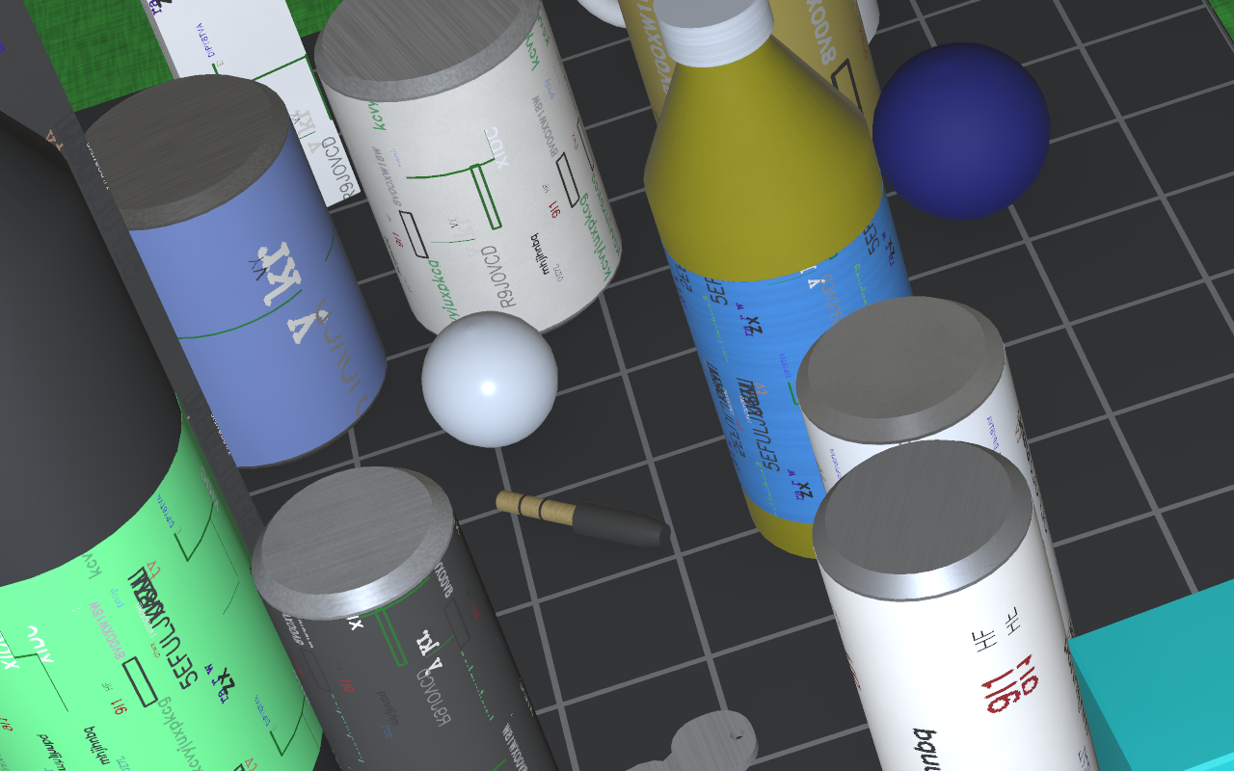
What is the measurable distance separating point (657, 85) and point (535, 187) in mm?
55

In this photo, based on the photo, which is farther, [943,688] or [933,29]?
[933,29]

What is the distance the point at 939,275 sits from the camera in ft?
3.46

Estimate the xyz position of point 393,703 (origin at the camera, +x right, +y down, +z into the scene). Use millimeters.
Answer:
(-56, 80, 833)

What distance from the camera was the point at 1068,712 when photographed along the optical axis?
0.81 metres

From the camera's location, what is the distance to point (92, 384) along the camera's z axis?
0.80 meters

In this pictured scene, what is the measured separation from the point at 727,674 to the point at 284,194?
206 mm

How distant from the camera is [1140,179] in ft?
3.49

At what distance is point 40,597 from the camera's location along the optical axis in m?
0.82

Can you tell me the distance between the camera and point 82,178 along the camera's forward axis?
909 mm

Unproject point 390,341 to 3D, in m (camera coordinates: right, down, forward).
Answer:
(-0.075, -0.015, 1.102)

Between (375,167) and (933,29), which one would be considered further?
(933,29)

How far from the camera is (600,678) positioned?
0.96 meters

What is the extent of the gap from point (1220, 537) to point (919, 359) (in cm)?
15.8

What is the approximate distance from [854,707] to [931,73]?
0.729ft

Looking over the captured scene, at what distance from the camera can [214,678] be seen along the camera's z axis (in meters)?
0.86

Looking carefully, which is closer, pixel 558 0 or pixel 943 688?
pixel 943 688
